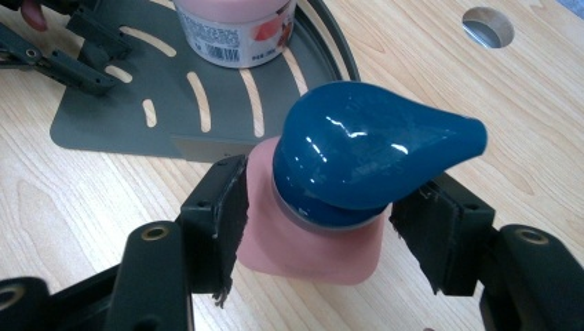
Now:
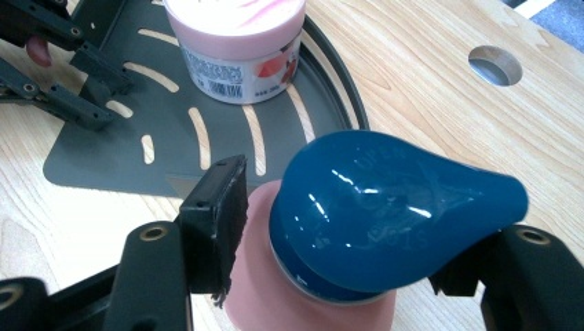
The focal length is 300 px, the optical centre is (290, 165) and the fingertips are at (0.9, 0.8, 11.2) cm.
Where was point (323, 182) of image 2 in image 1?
[318, 126]
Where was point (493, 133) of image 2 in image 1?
[482, 94]
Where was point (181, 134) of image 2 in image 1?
[181, 98]
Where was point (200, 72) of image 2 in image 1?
[197, 36]
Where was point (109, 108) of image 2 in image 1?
[109, 73]
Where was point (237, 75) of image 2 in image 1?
[234, 38]
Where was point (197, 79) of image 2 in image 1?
[194, 43]
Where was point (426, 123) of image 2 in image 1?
[418, 85]
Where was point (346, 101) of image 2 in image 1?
[340, 63]
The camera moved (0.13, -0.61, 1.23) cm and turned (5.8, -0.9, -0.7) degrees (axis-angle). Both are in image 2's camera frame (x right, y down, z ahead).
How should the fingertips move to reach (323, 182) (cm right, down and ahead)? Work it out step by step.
Match in image 1: (318, 126)
Lens distortion: small
Corrected for the turn = (318, 126) rotated by (-5.8, 0.9, 0.7) degrees = (323, 157)
Parallax in y = 157 − 182 = -25 px
Pixels from centre = 157 − 165 = -8 px
Depth = (focal length × move down − pixels from centre × move ahead) ÷ parallax = (300 × (-0.61) − (-8) × 1.23) ÷ (-25) = (-183 − (-9.84)) ÷ (-25) = -173.16 ÷ (-25) = 6.9 cm
Right of the camera = (x − centre x) × depth ÷ focal length = (323 − 290) × 6.9 ÷ 300 = 0.8 cm
Down from the camera = (y − centre y) × depth ÷ focal length = (182 − 165) × 6.9 ÷ 300 = 0.4 cm
Offset = (right, down, depth) − fingertips = (0.8, 0.4, 6.9) − (0.9, 0.8, 11.2) = (-0.1, -0.4, -4.3) cm
Between the fingers? maybe
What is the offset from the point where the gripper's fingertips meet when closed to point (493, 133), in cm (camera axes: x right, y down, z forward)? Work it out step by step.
Match in image 1: (482, 94)
Lens distortion: small
Corrected for the turn = (482, 94) rotated by (-5.8, 0.9, 0.7) degrees = (486, 127)
Parallax in x = 486 − 493 = -7 px, too small to triangulate
Depth ≈ 24.5 cm
Right of the camera ≈ 16.8 cm
Down from the camera ≈ -2.7 cm
Offset = (right, down, depth) − fingertips = (16.8, -2.7, 24.5) − (0.9, 0.8, 11.2) = (15.9, -3.5, 13.3) cm
Between the fingers? no
